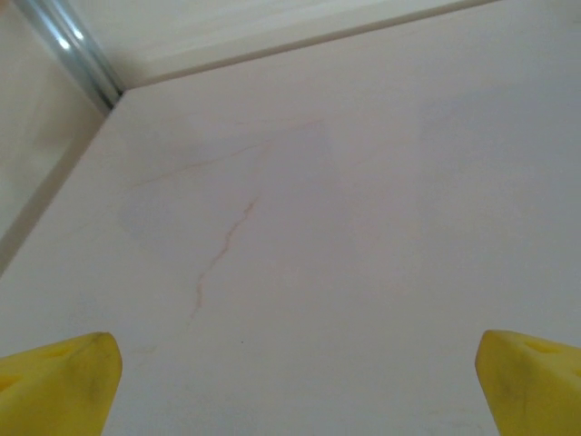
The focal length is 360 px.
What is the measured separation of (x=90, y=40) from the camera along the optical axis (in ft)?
1.387

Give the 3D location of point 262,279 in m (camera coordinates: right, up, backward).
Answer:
(-0.017, -0.036, -0.211)

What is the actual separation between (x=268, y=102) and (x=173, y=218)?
5.73 inches

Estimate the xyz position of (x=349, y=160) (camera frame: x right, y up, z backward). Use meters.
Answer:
(0.042, 0.041, -0.255)

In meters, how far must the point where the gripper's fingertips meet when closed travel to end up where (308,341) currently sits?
0.090

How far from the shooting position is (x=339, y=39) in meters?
0.379

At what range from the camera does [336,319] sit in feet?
0.597

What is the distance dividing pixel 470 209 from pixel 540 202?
3.5 cm

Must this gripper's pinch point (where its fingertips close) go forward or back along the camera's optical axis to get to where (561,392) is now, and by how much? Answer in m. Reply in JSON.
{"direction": "back", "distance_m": 0.028}

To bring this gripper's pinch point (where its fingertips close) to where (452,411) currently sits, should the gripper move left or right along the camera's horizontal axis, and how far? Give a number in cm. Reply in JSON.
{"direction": "right", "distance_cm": 6.4}

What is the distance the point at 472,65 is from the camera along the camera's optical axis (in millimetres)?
286

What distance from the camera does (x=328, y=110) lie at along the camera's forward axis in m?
0.302

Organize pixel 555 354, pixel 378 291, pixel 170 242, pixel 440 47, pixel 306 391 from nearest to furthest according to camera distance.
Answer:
pixel 555 354 < pixel 306 391 < pixel 378 291 < pixel 170 242 < pixel 440 47

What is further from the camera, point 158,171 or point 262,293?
point 158,171

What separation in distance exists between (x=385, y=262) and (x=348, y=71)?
212 millimetres

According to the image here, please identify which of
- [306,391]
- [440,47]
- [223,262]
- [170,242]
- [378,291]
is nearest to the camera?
[306,391]

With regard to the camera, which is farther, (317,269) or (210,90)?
(210,90)

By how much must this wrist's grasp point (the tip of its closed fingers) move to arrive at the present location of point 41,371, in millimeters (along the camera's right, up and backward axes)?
(-52, 4, 22)

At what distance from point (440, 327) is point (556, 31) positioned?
0.273 m

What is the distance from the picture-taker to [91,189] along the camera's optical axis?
0.329m

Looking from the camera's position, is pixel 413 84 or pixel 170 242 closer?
pixel 170 242

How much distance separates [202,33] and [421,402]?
16.56 inches

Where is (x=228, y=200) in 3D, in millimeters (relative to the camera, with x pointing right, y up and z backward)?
(-46, 13, -265)

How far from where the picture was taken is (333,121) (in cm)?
29.0

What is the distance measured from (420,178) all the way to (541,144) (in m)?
0.074

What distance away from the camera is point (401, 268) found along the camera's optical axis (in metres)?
0.190

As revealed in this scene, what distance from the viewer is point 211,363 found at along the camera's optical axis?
186mm
